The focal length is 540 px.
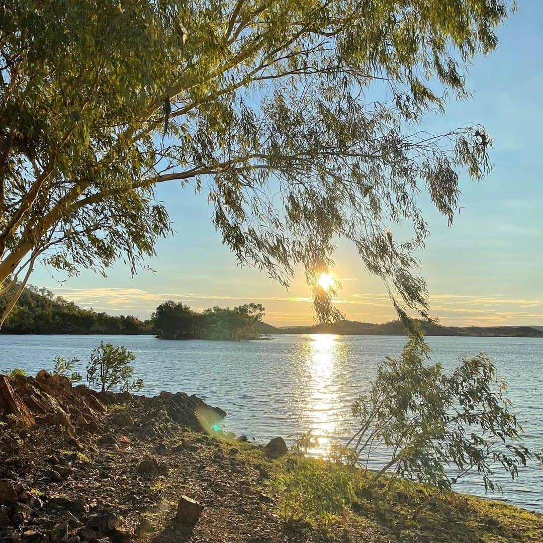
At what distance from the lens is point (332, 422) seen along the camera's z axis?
17750 millimetres

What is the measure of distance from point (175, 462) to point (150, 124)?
4946 millimetres

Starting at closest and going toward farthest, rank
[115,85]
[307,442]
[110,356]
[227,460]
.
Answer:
[115,85] < [307,442] < [227,460] < [110,356]

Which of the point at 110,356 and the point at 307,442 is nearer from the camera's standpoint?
the point at 307,442

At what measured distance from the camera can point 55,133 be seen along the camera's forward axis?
5398mm

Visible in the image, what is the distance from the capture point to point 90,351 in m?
56.1

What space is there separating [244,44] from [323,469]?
580cm

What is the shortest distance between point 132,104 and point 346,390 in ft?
81.9

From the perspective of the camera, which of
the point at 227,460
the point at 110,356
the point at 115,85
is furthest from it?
the point at 110,356

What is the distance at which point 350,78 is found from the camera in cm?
773

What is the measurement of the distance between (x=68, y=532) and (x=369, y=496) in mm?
4915

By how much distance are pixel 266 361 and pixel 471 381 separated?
49.5 m

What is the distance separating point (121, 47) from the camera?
173 inches

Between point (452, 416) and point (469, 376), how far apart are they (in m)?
0.80

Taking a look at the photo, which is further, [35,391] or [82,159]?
[35,391]

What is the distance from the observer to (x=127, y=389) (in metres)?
14.6

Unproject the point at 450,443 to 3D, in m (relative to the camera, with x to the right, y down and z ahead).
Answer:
(2.54, 2.44, 7.60)

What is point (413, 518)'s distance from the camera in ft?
23.9

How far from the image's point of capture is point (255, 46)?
285 inches

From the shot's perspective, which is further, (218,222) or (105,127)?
(218,222)

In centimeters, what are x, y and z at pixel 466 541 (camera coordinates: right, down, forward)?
(242, 335, 664)

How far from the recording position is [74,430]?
7457mm

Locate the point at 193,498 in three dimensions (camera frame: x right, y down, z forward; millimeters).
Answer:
(-934, 2728, 6438)
